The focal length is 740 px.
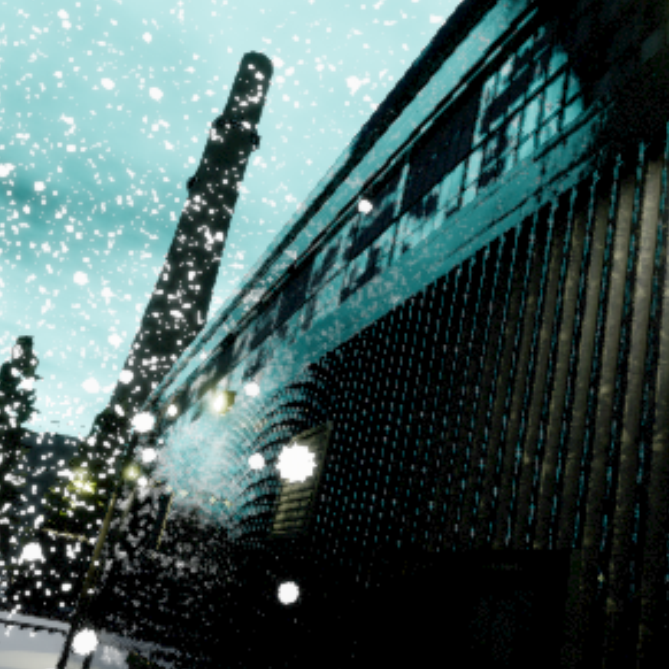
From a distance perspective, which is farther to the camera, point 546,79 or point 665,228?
point 546,79

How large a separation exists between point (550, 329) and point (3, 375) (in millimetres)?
61545

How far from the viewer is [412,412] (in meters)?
4.88

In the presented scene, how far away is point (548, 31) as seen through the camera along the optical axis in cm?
532

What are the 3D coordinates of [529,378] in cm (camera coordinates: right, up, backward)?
(100, -23, -372)

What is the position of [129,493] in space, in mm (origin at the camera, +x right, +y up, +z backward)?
(-5372, -4222, -19403)

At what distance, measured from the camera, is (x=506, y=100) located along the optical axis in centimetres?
559

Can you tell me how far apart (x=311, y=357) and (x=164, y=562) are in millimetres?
5648

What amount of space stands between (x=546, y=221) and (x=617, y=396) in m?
1.38

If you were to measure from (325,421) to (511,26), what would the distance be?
3.52 meters

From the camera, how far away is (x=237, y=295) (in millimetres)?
12854

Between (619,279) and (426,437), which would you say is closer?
(619,279)

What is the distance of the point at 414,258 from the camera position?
19.1 feet

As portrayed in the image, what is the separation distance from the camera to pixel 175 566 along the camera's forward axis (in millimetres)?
10507

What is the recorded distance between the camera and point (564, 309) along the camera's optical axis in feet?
12.0

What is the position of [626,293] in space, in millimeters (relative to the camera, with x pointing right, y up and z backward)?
(1302, 179, -3244)

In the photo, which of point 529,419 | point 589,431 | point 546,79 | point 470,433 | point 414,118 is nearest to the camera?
point 589,431

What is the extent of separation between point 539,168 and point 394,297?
184cm

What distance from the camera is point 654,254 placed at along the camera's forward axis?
10.4 ft

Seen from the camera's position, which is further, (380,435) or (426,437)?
(380,435)

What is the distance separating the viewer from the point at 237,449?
30.6 ft

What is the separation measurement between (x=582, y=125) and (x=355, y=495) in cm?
290

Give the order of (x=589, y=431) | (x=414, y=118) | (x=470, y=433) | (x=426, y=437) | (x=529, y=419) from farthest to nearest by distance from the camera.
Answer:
1. (x=414, y=118)
2. (x=426, y=437)
3. (x=470, y=433)
4. (x=529, y=419)
5. (x=589, y=431)
